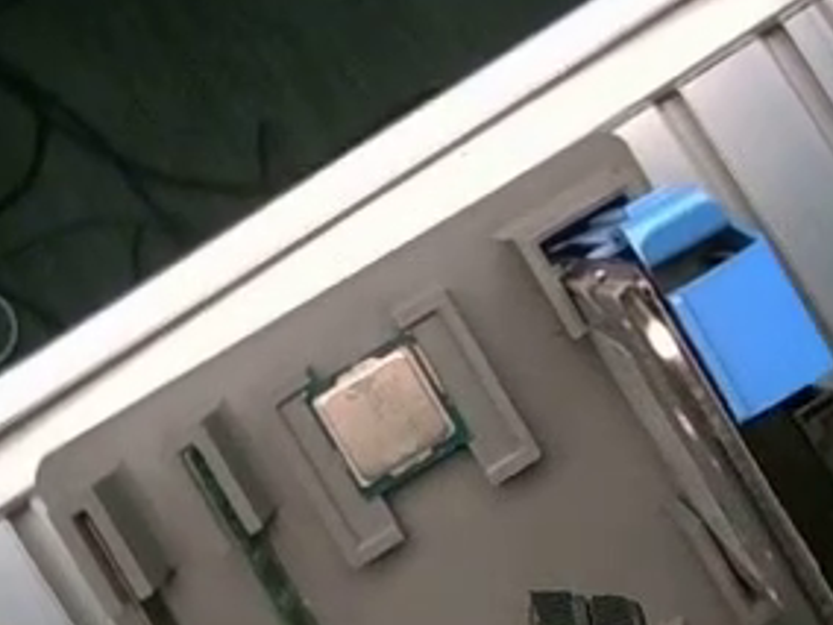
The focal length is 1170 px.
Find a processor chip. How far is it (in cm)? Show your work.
Position in the image: (385, 415)
Opposite edges: (358, 365), (414, 469)
Size in pixels = √((414 - 358)² + (469 - 365)²) = 118 px
Real size ≈ 3.4 cm
Depth = focal length × real size / size in pixels = 1170 × 3.4 / 118 = 33.7 cm
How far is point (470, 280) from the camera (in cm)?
35.2
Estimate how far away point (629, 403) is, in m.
0.350
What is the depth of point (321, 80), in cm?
115.0
